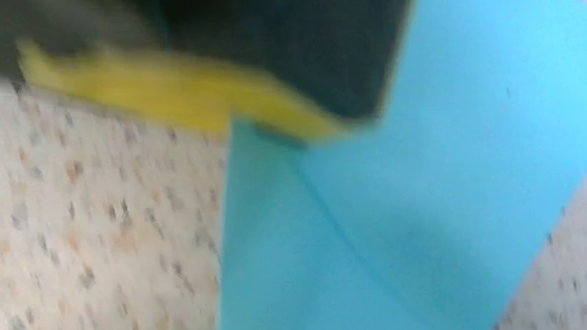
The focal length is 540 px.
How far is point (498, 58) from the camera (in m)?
0.157
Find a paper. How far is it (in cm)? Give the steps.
Location: (379, 248)
Edge pixels: (230, 164), (493, 321)
Apparent span = sqrt((493 - 230)**2 + (321 - 164)**2) = 306 px
Physical span ~ 8.0 cm
Distance from the camera = focal length * physical span / apparent span = 540 * 8.0 / 306 = 14.1 cm
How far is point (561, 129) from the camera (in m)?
0.157
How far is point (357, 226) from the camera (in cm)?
13.6
